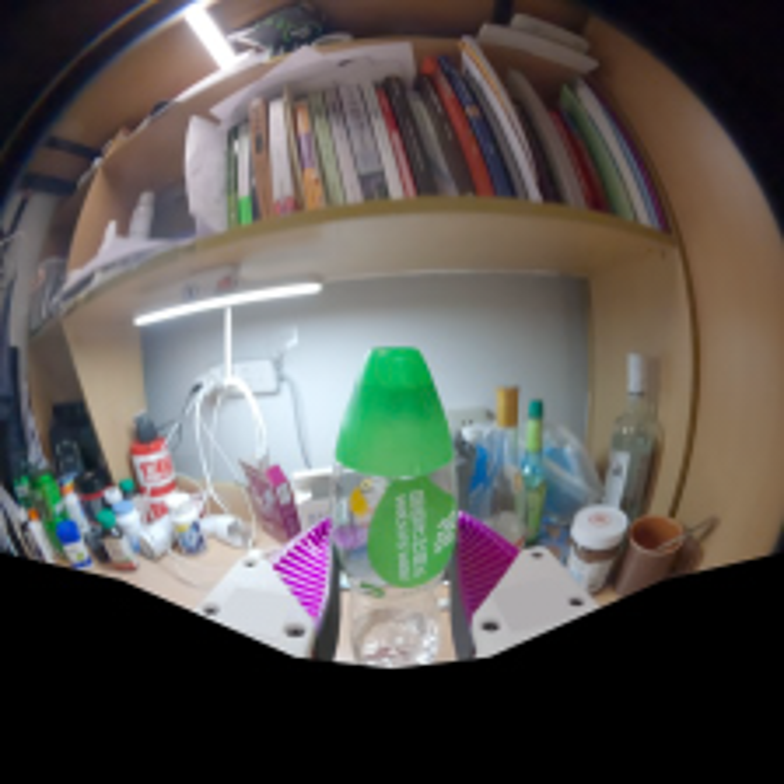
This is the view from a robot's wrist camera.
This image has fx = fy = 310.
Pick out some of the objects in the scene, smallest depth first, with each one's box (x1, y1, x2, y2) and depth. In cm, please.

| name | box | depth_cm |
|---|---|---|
| book | [308, 91, 346, 203] | 26.4 |
| book | [270, 98, 298, 217] | 26.6 |
| book | [406, 91, 458, 196] | 26.7 |
| book | [294, 102, 326, 210] | 26.8 |
| clear glass bottle | [602, 354, 662, 522] | 32.1 |

